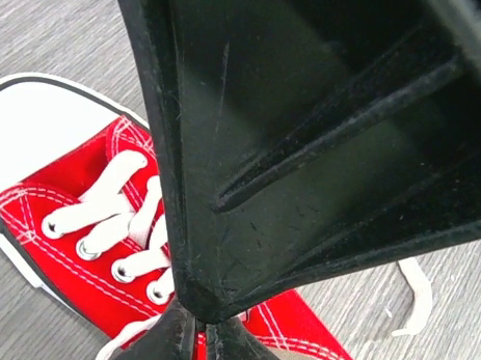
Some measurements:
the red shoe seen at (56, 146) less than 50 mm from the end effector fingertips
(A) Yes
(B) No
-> (B) No
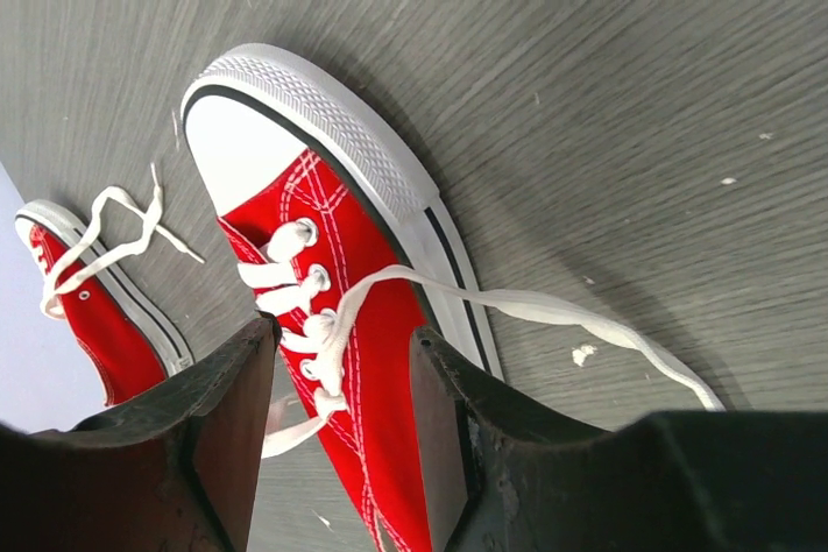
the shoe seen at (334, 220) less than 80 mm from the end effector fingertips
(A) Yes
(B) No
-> (A) Yes
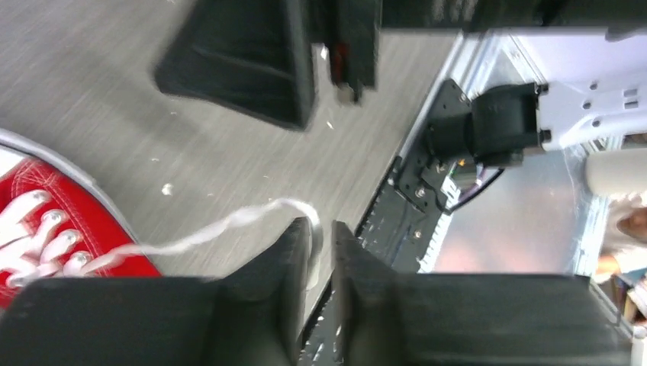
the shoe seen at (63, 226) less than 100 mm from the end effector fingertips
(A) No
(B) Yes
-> (A) No
